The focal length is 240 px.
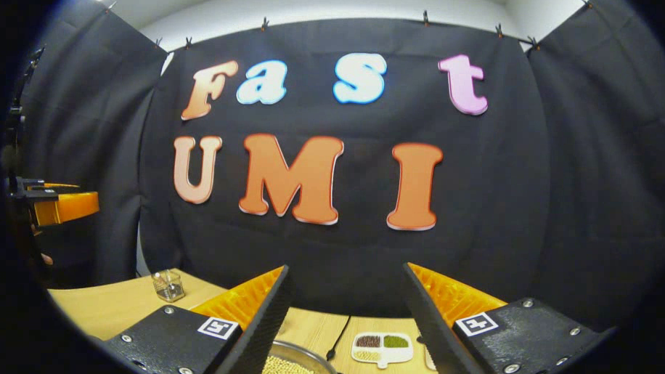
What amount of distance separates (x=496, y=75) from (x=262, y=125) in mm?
898

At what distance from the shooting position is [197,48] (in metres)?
0.845

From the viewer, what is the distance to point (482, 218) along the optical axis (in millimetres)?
667

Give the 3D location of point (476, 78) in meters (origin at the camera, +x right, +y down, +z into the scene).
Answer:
(0.518, -0.445, 0.666)

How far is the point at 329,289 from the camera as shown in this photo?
2.378ft

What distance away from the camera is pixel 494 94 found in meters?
0.659

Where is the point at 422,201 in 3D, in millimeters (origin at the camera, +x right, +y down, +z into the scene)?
(272, 49, 689)

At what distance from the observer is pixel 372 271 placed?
2.320 ft

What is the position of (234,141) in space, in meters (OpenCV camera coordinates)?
(-0.349, -0.185, 0.793)

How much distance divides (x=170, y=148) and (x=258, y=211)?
0.562 meters

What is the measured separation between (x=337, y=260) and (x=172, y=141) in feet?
2.922

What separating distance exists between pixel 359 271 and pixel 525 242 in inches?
24.30

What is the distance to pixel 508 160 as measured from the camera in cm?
65.4

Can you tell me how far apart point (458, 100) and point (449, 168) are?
270mm

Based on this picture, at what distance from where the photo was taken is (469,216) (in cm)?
67.2

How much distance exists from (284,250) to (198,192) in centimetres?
42.4

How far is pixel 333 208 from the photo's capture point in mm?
726

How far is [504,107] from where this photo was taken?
653 millimetres
